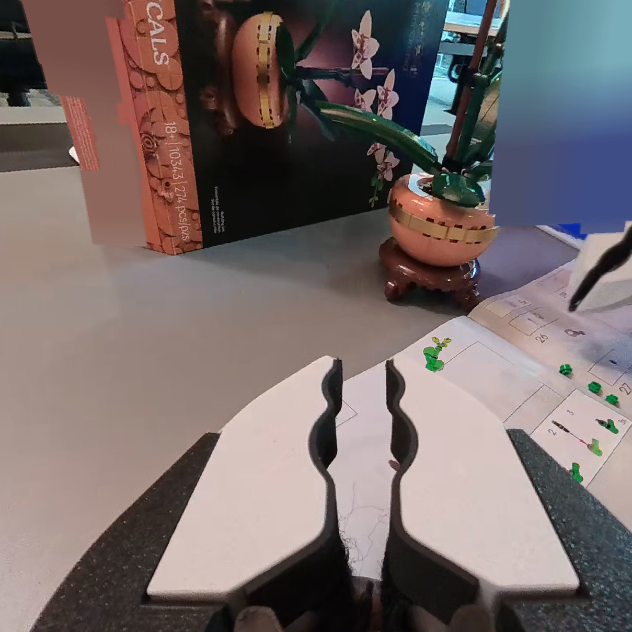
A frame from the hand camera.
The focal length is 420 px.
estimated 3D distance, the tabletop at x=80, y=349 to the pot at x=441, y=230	22.4 cm.
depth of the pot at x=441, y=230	27.9 cm.
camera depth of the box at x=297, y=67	33.0 cm.
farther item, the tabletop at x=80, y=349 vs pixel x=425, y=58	Pixel x=425, y=58.
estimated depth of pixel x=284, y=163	36.1 cm.
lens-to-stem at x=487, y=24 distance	25.2 cm.
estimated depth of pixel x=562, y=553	5.8 cm.
